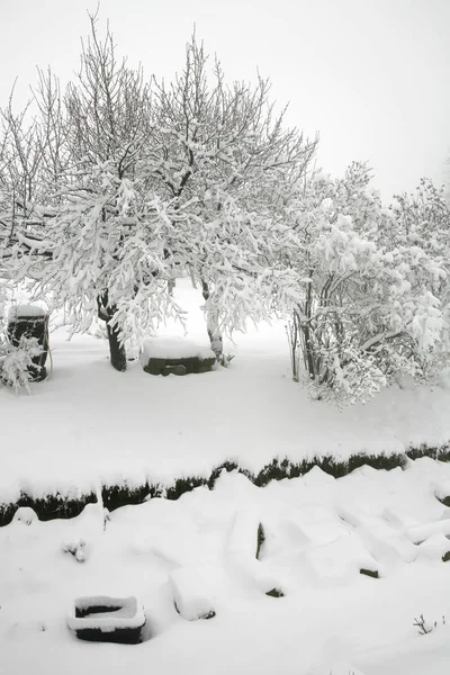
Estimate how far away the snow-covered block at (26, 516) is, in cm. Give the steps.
Opposite edges: (13, 517), (37, 517)
Real size ≈ 28.5 cm
Size in pixels = 37 - 13 = 24 px
Focal length ≈ 400 px
Distance from the camera = focal length * real size / size in pixels = 400 * 28.5 / 24 = 475.0 cm
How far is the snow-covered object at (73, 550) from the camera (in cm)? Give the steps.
Opposite edges: (62, 549), (87, 549)
Real size ≈ 27.1 cm
Size in pixels = 87 - 62 = 25 px
Distance from the camera = focal length * real size / size in pixels = 400 * 27.1 / 25 = 433.6 cm
